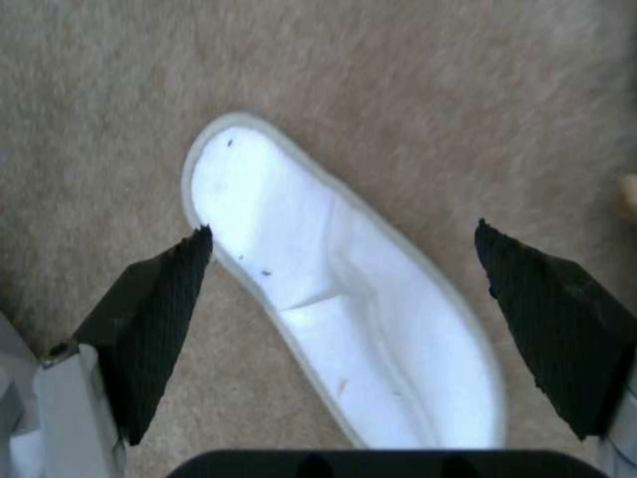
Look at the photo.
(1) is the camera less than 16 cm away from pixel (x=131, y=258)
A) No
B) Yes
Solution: A
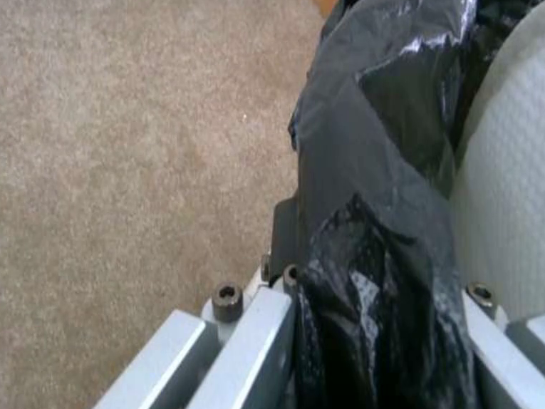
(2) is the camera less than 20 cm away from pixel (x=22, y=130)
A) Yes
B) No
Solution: B
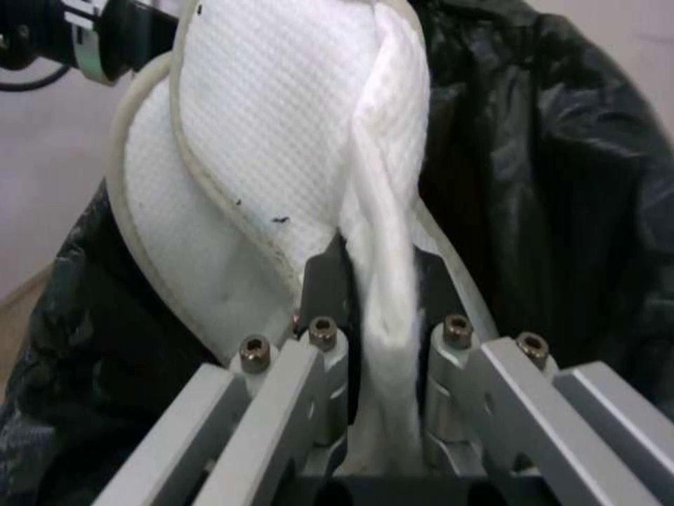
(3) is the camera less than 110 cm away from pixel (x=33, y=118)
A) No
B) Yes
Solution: B
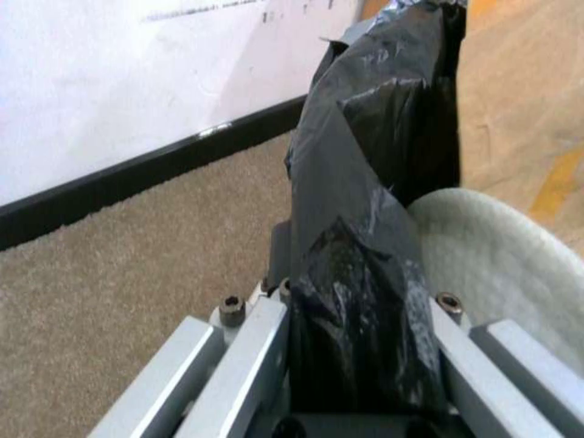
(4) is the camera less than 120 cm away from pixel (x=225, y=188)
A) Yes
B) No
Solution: A
